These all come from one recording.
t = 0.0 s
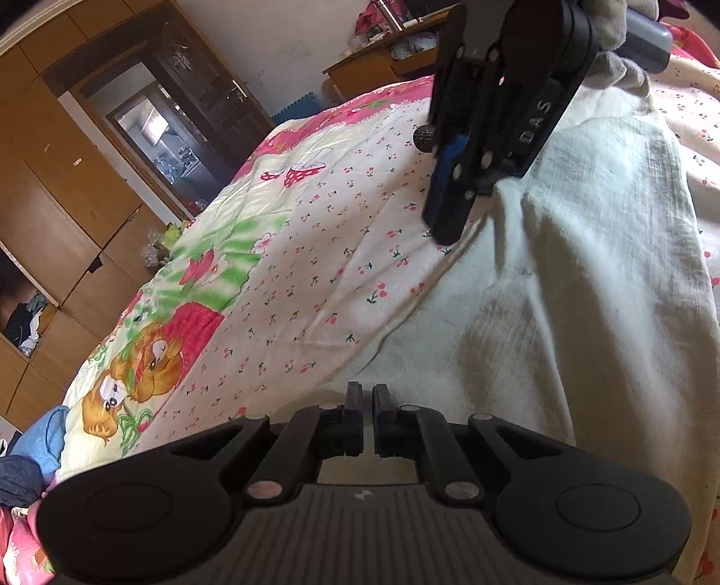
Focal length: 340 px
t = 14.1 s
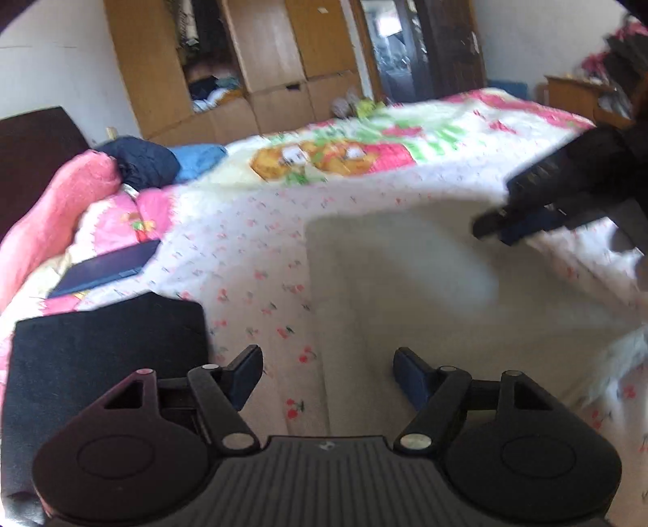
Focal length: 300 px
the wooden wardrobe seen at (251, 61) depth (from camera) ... 1.60 m
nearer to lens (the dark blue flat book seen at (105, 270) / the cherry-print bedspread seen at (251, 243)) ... the cherry-print bedspread
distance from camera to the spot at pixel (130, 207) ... 0.61 m
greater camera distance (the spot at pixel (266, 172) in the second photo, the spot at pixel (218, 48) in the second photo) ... the spot at pixel (218, 48) in the second photo
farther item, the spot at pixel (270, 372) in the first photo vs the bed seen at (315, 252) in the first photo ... the bed seen at (315, 252) in the first photo
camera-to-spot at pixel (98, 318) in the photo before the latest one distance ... 1.52 m
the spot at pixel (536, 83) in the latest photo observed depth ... 1.47 m
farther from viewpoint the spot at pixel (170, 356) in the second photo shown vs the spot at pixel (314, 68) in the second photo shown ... the spot at pixel (314, 68) in the second photo shown
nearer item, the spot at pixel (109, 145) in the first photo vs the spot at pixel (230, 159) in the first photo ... the spot at pixel (109, 145) in the first photo
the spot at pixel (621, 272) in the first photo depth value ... 0.15 m
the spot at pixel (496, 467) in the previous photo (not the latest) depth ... 0.07 m
